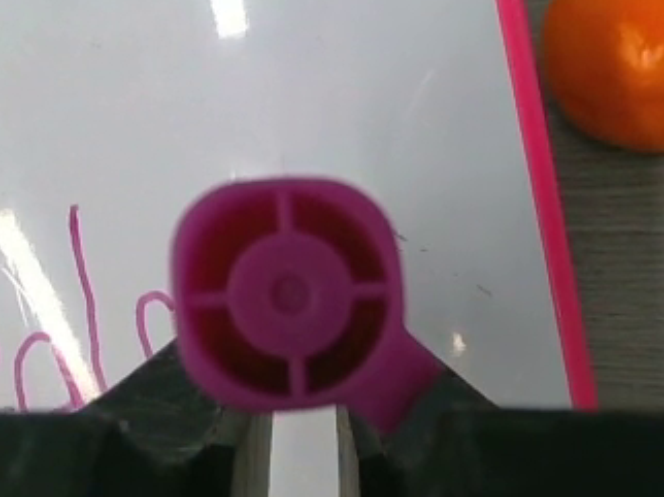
nearer item, point (x=211, y=378) vs point (x=100, y=89): Point (x=211, y=378).
point (x=114, y=355) depth: 223 millimeters.
farther object (point (x=67, y=40) | point (x=252, y=285)): Point (x=67, y=40).
depth reading for point (x=254, y=351): 67 millimeters.
distance camera to point (x=638, y=399): 274 millimeters.
